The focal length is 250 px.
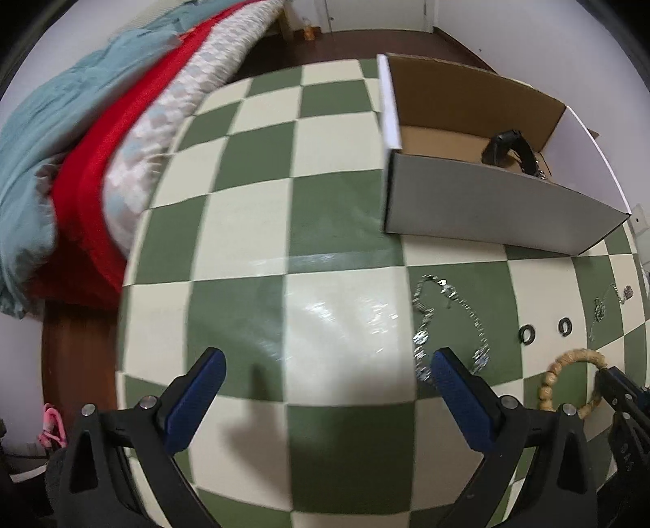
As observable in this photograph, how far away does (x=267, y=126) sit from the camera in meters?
0.216

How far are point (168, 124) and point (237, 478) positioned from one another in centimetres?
44.7

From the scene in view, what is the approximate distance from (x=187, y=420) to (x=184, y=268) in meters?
0.135

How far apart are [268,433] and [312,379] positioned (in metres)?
0.046

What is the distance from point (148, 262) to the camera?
7.15 inches

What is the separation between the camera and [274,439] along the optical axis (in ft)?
0.412

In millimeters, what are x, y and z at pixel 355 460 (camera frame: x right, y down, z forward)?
(17, 108, 116)

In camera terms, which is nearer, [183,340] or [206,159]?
[183,340]

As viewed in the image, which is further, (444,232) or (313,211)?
(313,211)

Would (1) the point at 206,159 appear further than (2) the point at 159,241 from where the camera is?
Yes

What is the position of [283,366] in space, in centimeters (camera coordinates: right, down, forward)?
(-2.6, 5.4, 14.0)

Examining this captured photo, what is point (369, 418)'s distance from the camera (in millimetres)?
124

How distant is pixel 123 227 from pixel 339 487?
352 millimetres

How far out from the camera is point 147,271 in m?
0.179

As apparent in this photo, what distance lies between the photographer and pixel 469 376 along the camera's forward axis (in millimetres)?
80

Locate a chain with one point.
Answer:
(447, 321)

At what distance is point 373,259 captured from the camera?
15.4cm

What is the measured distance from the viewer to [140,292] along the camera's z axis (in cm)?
17.3
